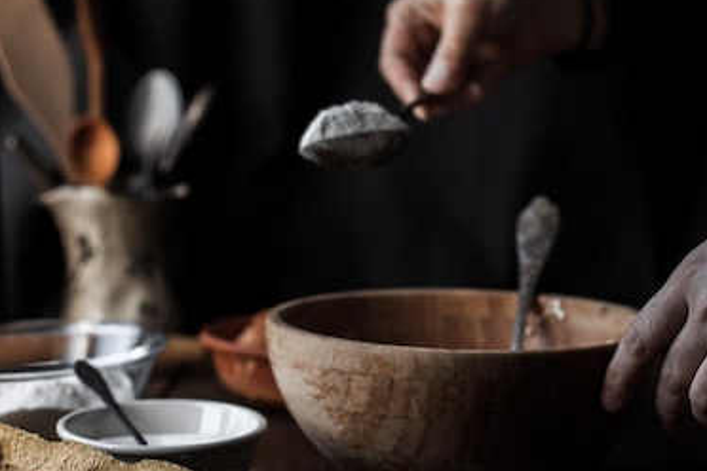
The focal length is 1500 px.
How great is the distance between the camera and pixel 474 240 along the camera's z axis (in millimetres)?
1790

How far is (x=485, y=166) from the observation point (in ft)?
5.83

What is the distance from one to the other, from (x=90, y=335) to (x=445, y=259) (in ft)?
2.05

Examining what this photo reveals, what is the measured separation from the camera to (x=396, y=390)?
0.91 meters

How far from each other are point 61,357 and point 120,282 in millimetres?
299

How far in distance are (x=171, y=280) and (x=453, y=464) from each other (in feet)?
2.62

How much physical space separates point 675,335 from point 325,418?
0.23 m

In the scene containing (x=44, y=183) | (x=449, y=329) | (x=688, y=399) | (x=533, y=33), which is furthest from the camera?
(x=44, y=183)

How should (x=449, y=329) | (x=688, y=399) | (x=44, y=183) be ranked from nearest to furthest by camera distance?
(x=688, y=399) < (x=449, y=329) < (x=44, y=183)

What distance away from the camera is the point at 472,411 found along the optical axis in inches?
35.4

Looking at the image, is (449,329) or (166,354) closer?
(449,329)

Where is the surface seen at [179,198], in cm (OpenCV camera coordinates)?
(-19, -4, 166)

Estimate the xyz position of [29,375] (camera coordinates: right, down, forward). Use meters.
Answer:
(-0.24, 0.10, 1.11)

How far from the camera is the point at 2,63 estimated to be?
1711 mm

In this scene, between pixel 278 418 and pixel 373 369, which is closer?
pixel 373 369

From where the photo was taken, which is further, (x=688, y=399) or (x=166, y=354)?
(x=166, y=354)

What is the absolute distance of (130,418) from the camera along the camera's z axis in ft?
3.42

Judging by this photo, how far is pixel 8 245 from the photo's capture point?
1.86 meters

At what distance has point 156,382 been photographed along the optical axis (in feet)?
4.73

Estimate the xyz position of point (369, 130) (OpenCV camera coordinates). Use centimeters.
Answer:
(1, -8, 112)

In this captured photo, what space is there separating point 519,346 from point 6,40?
0.84m

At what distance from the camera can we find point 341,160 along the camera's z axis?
113 cm

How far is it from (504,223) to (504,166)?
7 centimetres
